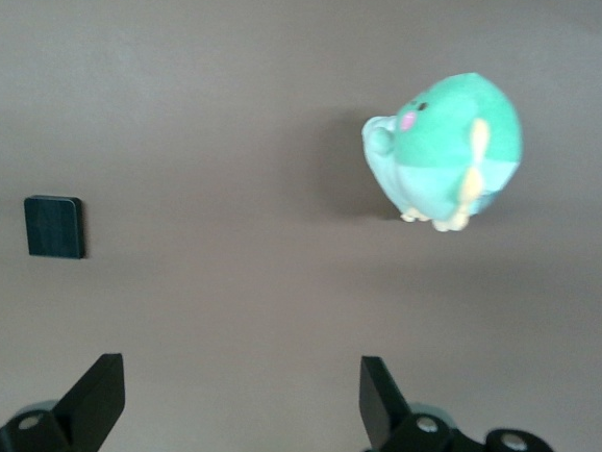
Operator: how far forward must the claw go to be level with the plush dinosaur seen at (x=446, y=149)
Answer in a sentence.
Robot: Ignoring sideways offset, the plush dinosaur seen at (x=446, y=149) is ahead of the fingertips along the gripper's axis by 0.173 m.
Operator: How far left or right of the fingertips is the plush dinosaur seen at (x=446, y=149)? Answer in a sentence.
Robot: Laterally, the plush dinosaur seen at (x=446, y=149) lies away from the gripper tips by 0.153 m to the right.
